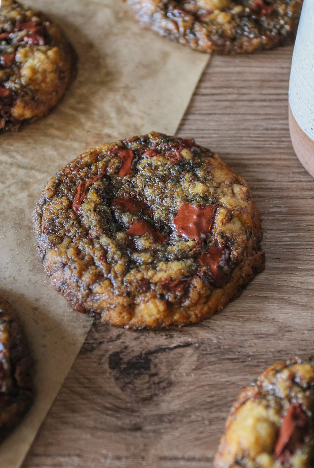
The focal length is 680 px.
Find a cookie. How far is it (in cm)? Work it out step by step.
Pixel: (149, 231)
Endpoints: (35, 226), (260, 238)
Span in pixels = √((260 - 35)² + (238 - 226)²) = 225 px
True span ≈ 8.9 cm
Depth = focal length × true span / span in pixels = 680 × 8.9 / 225 = 26.9 cm
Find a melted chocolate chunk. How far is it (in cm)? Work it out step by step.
Pixel: (292, 433)
Endpoints: (281, 464), (301, 406)
Span in pixels = √((301 - 281)² + (464 - 406)²) = 61 px
True span ≈ 2.0 cm
Depth = focal length × true span / span in pixels = 680 × 2.0 / 61 = 22.3 cm
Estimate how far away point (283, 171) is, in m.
0.307
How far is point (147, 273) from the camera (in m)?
0.253
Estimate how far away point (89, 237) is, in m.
0.264
